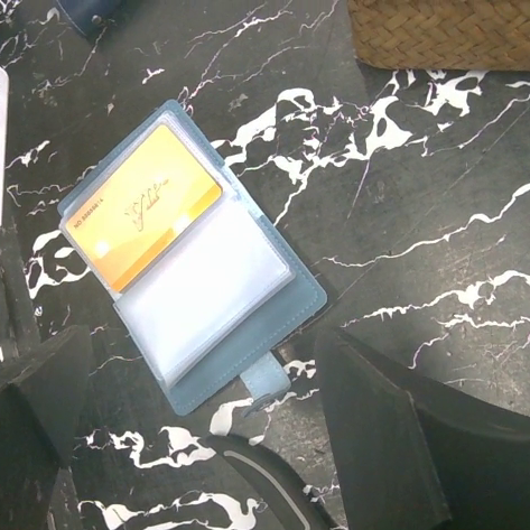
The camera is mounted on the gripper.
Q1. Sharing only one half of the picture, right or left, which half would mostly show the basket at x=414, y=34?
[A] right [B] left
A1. [A]

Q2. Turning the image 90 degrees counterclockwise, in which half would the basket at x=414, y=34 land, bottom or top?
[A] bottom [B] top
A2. [B]

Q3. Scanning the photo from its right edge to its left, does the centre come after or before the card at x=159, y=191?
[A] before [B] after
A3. [A]

